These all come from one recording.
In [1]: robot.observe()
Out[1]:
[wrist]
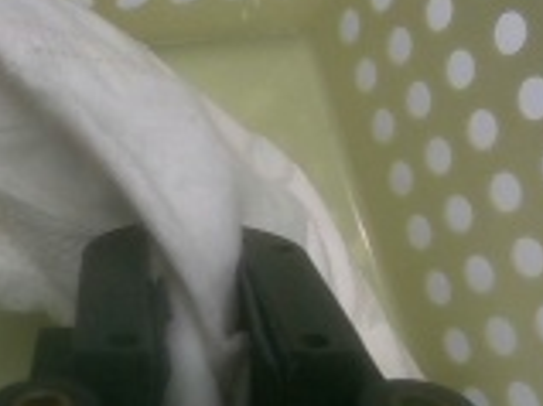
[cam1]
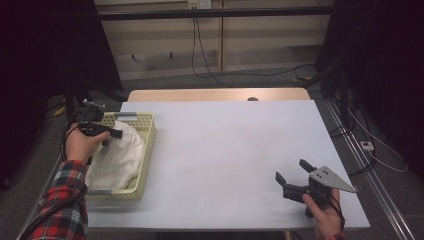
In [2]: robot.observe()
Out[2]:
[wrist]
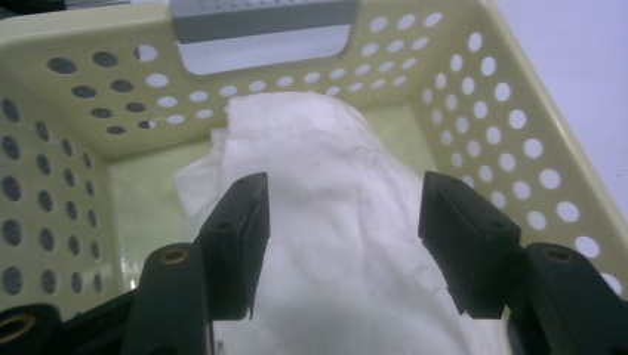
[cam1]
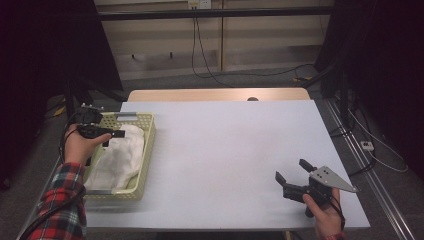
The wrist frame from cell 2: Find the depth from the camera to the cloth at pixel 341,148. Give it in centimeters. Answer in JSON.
{"estimate_cm": 16.4}

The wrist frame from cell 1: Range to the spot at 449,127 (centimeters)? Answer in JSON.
{"estimate_cm": 18.8}

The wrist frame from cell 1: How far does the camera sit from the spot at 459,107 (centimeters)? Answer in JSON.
{"estimate_cm": 18.5}

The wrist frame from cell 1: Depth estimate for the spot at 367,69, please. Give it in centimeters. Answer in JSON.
{"estimate_cm": 21.1}

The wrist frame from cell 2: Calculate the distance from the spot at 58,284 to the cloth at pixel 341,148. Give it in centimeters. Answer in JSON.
{"estimate_cm": 12.9}

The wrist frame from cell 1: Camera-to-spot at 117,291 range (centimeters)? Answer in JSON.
{"estimate_cm": 8.7}

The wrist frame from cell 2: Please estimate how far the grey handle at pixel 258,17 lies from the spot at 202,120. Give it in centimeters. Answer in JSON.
{"estimate_cm": 7.1}

